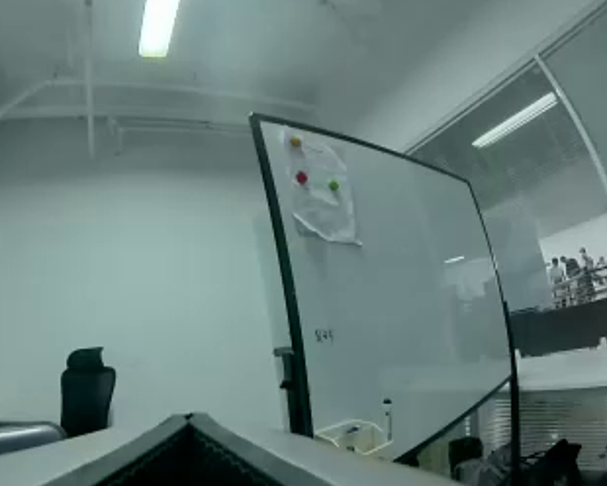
the spot at 26,134 or the bin located at 357,434 in front: The bin located at 357,434.
depth to the spot at 423,75: 2.32 metres.
farther from viewpoint the spot at 28,153 vs the whiteboard located at 384,271: The spot at 28,153.
